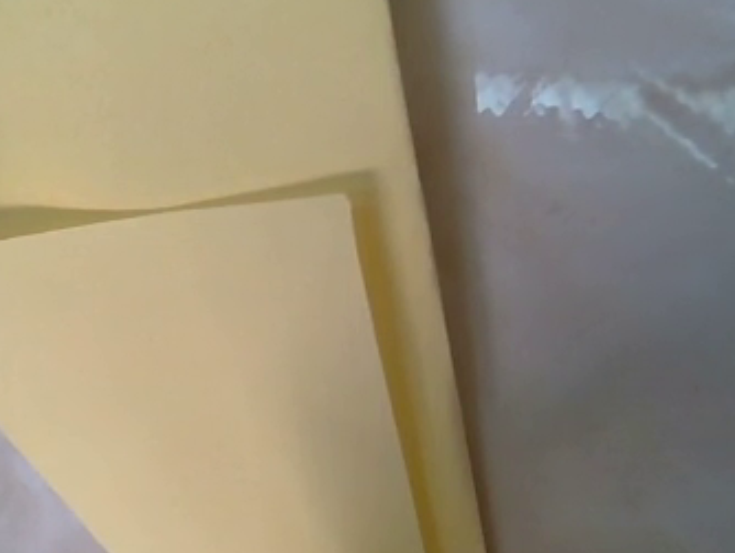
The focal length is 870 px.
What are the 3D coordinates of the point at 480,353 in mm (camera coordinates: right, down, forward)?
(10, 7, 75)

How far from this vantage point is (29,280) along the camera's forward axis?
11.0 centimetres

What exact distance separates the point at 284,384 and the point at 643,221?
0.038m

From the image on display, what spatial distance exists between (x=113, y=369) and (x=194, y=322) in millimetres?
17

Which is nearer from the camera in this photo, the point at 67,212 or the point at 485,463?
the point at 485,463

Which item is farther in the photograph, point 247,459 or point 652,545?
point 247,459

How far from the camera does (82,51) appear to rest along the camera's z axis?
0.096 m

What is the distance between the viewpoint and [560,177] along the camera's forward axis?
6.9 cm

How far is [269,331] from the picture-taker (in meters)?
0.086

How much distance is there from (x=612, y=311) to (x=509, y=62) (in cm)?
2.1

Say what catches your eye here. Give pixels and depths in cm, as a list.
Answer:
- sheet (119, 42): 9.2 cm

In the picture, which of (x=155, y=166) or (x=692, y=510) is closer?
(x=692, y=510)

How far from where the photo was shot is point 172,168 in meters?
0.091

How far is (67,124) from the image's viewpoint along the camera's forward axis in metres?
0.100

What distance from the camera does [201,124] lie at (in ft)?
0.286

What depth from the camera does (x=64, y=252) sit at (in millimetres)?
105

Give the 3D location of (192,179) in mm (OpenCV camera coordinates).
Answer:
(-18, -10, 89)
